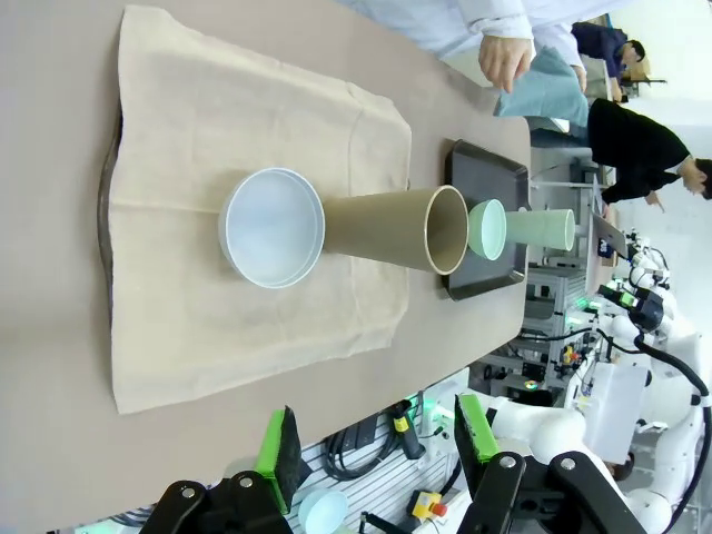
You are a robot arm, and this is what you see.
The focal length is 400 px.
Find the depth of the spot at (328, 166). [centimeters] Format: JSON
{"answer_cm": 50.5}
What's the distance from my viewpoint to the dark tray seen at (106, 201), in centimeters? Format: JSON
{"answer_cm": 30.1}
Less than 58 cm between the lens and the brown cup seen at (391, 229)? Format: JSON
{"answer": true}
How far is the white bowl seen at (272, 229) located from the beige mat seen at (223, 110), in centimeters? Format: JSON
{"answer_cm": 13.6}
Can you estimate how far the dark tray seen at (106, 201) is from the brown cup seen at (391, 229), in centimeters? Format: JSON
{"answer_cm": 26.3}
